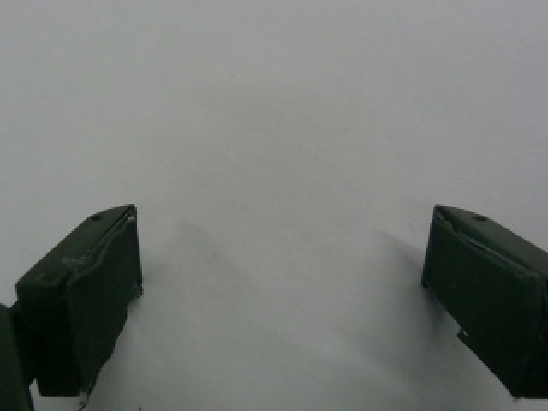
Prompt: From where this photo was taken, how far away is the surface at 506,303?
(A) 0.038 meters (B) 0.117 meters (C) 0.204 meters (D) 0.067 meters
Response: (D)

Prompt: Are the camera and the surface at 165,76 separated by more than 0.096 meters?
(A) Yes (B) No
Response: (A)

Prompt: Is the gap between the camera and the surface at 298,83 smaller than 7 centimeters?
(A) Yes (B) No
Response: (B)

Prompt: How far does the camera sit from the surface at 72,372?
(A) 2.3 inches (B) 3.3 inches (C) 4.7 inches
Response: (A)

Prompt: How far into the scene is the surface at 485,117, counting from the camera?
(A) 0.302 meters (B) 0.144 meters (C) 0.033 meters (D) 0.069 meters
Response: (B)

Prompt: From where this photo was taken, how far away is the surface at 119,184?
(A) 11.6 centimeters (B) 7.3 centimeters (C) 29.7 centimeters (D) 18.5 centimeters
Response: (A)

